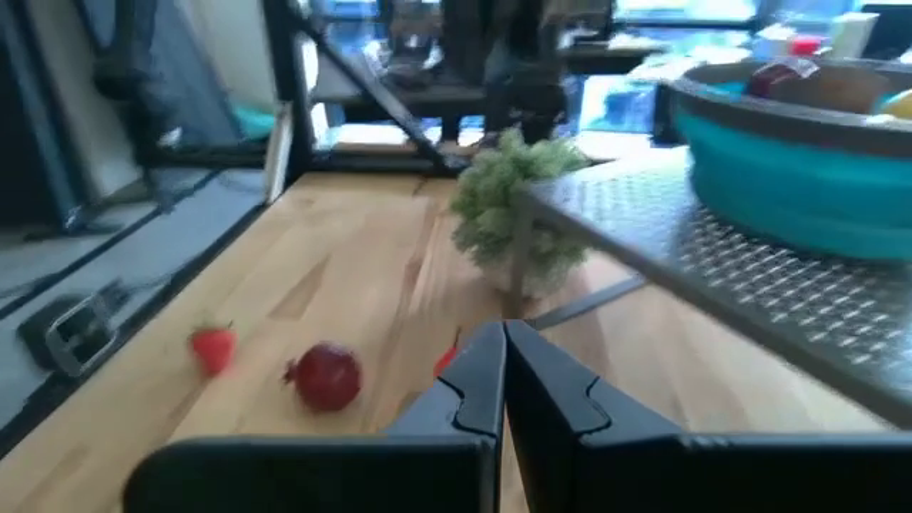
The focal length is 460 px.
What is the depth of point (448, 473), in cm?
3.4
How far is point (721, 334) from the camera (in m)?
0.400
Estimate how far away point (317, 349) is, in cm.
32.0
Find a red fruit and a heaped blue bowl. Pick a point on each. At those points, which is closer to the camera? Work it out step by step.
Red fruit: pixel (324, 375), depth ≈ 30.9 cm
Heaped blue bowl: pixel (802, 170), depth ≈ 21.0 cm
Depths: 21.0 < 30.9
Closer: heaped blue bowl
